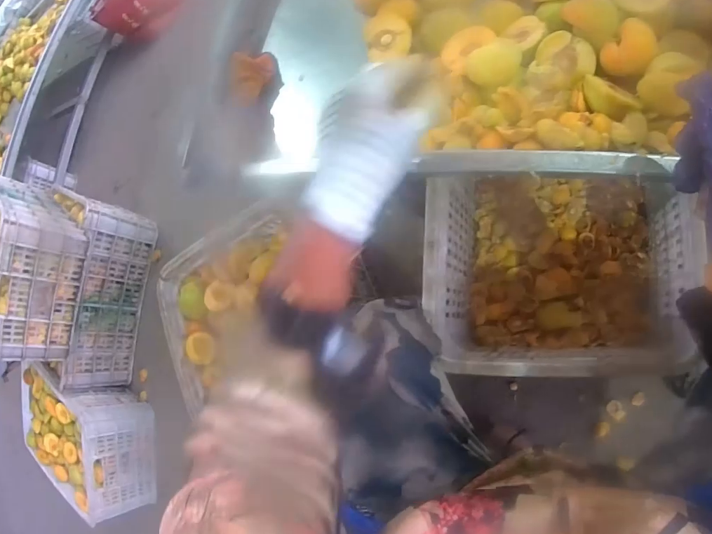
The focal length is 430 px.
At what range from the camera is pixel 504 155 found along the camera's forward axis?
1.136ft

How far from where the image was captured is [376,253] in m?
0.85

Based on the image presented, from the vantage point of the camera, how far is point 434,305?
1.762 feet

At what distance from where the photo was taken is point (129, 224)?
110.9cm

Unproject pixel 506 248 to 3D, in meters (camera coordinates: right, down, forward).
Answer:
(0.265, -0.032, 0.727)

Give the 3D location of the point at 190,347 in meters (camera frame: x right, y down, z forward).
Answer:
(-0.313, 0.146, 0.749)

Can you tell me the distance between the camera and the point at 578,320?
672 mm

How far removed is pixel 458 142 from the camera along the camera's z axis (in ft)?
1.26

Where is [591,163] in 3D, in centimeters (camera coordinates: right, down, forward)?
(19.6, -8.9, 31.7)

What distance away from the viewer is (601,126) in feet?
1.03

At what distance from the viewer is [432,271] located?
21.47 inches

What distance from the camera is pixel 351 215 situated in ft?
0.91
